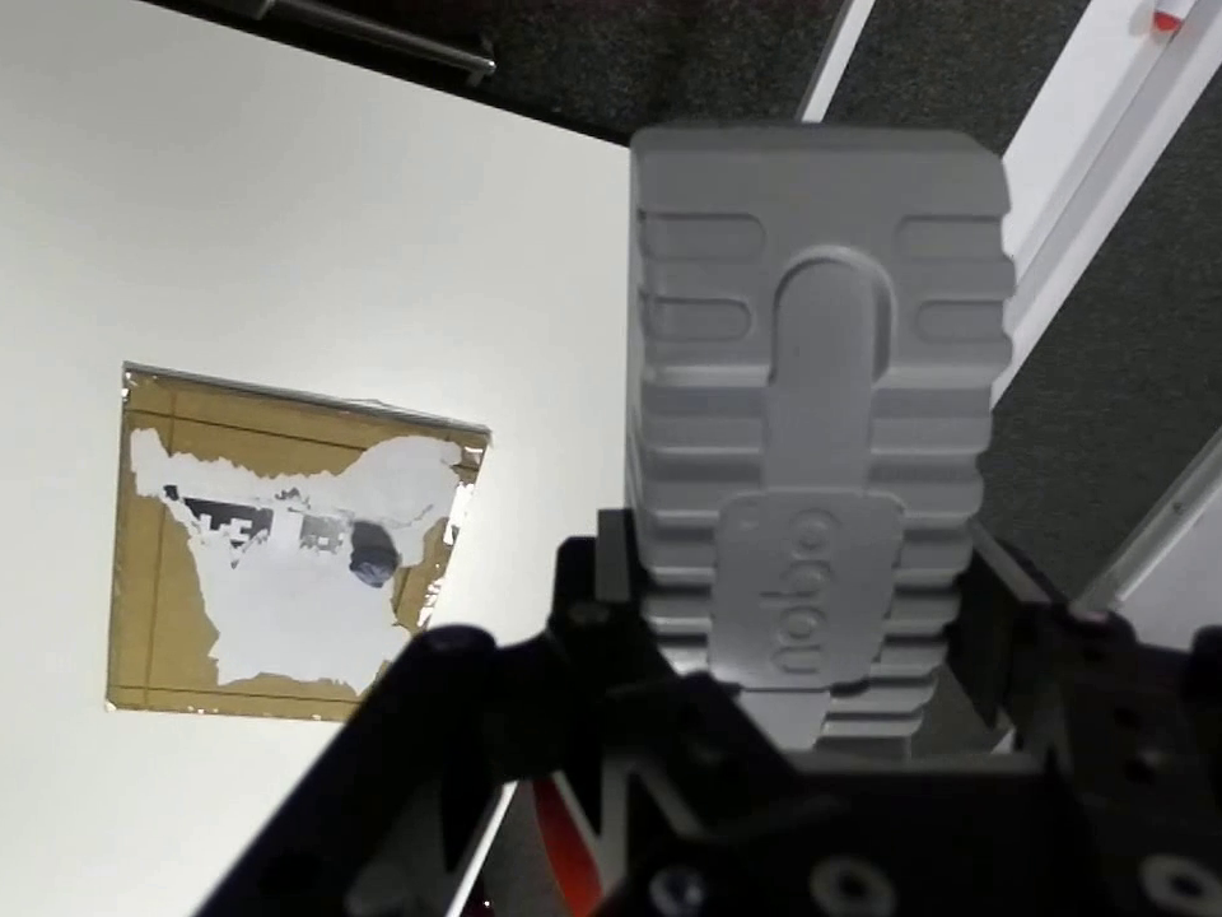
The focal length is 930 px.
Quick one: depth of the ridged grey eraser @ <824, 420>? The ridged grey eraser @ <824, 420> sits about 13.8 cm away.
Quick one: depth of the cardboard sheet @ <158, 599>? The cardboard sheet @ <158, 599> sits about 58.6 cm away.
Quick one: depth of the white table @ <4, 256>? The white table @ <4, 256> sits about 44.7 cm away.
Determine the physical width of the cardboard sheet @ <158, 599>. The cardboard sheet @ <158, 599>: about 19.7 cm.
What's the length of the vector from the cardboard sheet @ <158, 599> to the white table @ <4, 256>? 23.1 cm
